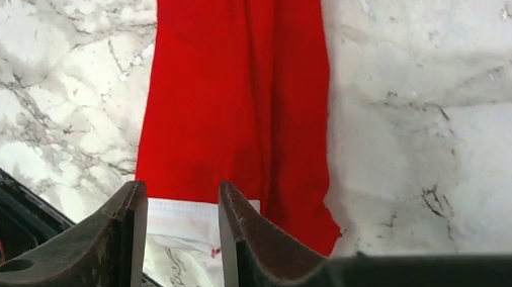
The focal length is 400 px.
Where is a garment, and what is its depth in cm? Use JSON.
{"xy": [237, 109], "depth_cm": 18.2}
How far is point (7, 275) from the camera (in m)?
0.064
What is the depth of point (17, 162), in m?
0.384
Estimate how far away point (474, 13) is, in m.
0.143
